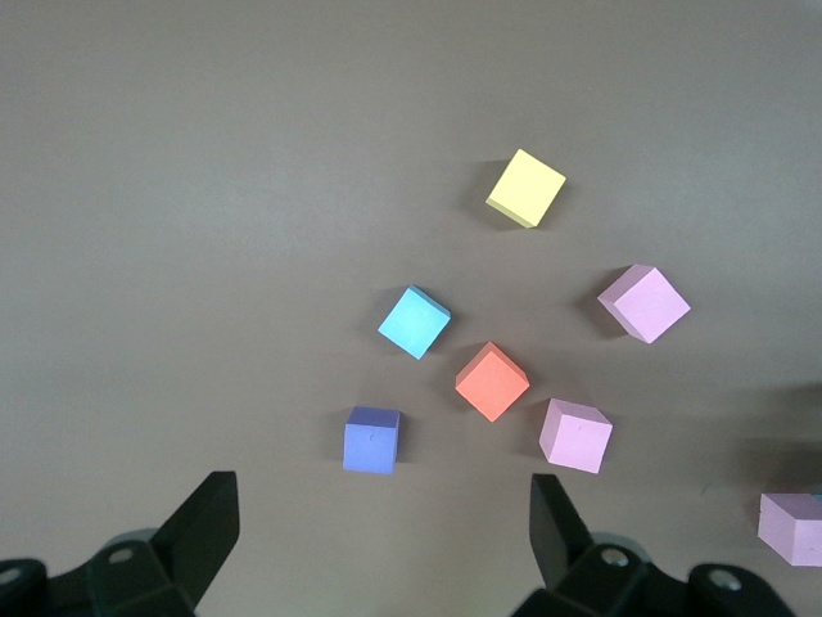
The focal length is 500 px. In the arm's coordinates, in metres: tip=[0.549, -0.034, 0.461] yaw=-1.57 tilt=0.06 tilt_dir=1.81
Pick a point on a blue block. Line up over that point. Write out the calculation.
Blue block: pixel (415, 321)
Spot straight below the gripper: (427, 331)
Offset right in the picture ~ -0.013 m
Offset up in the picture ~ 0.011 m
Picture right, in the arm's axes = (cos(yaw), sin(yaw)) = (cos(-1.57), sin(-1.57)) = (0.001, -1.000)
Picture up, in the arm's axes = (-sin(yaw), cos(yaw)) = (1.000, 0.001)
Move = offset right * picture right + offset up * picture up = -0.013 * (0.001, -1.000) + 0.011 * (1.000, 0.001) = (0.011, 0.013) m
Target = tip + move = (0.549, -0.034) + (0.011, 0.013) = (0.560, -0.021) m
Distance to move = sqrt(0.011**2 + 0.013**2) = 0.017 m
Lined up before moving (within 0.02 m)? 0.017 < 0.02, so yes
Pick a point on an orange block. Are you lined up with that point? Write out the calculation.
Orange block: pixel (492, 382)
Spot straight below the gripper: (427, 331)
Offset right in the picture ~ 0.074 m
Offset up in the picture ~ -0.059 m
Picture right, in the arm's axes = (cos(yaw), sin(yaw)) = (cos(-1.57), sin(-1.57)) = (0.001, -1.000)
Picture up, in the arm's axes = (-sin(yaw), cos(yaw)) = (1.000, 0.001)
Move = offset right * picture right + offset up * picture up = 0.074 * (0.001, -1.000) + (-0.059) * (1.000, 0.001) = (-0.059, -0.074) m
Target = tip + move = (0.549, -0.034) + (-0.059, -0.074) = (0.490, -0.108) m
Distance to move = sqrt((-0.059)**2 + (-0.074)**2) = 0.095 m
Lined up (within 0.02 m)? 0.095 >= 0.02, so no
